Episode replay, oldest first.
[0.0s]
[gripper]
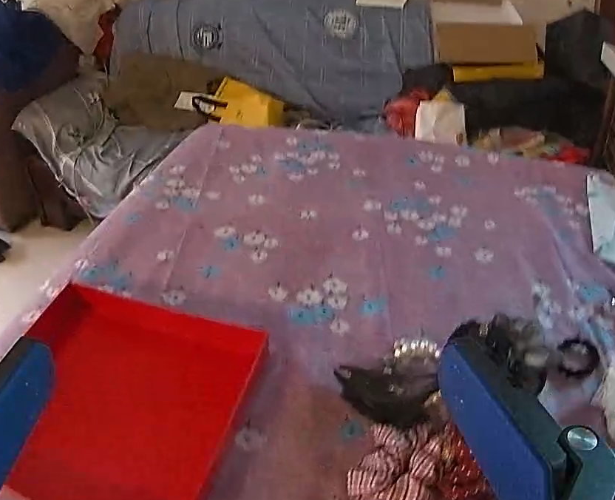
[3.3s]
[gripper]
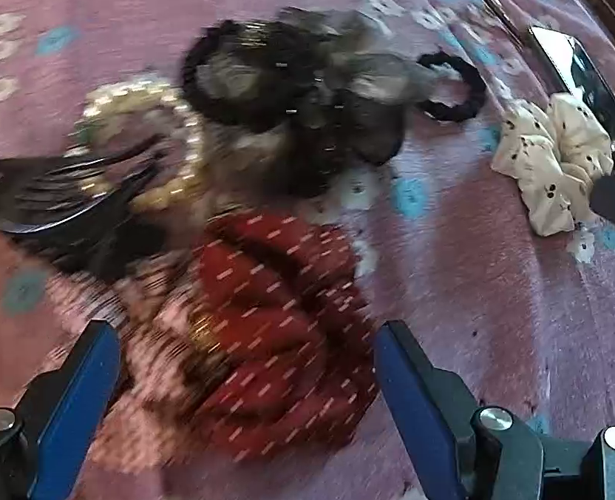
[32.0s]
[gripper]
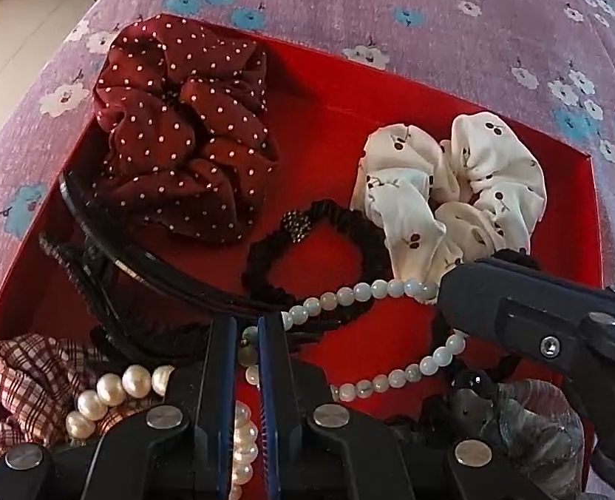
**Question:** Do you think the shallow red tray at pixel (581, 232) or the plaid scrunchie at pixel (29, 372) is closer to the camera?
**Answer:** the plaid scrunchie

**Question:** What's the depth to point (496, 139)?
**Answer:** 186 mm

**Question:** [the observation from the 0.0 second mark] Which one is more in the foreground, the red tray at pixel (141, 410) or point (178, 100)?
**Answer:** the red tray at pixel (141, 410)

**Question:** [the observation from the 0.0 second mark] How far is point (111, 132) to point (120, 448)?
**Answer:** 1592 mm

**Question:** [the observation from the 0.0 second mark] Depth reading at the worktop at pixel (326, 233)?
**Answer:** 604 mm

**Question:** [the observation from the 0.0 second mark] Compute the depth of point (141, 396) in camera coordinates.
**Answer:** 394 mm

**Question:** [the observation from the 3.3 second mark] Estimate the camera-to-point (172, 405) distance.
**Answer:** 142 mm

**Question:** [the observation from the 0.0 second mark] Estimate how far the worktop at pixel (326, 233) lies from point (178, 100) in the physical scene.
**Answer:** 1345 mm

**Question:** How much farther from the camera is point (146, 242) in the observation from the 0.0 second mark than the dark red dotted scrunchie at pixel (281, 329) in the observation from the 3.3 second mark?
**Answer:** 439 mm

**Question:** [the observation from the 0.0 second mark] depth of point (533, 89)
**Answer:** 1258 mm

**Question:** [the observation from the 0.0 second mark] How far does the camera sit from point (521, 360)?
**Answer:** 383 mm

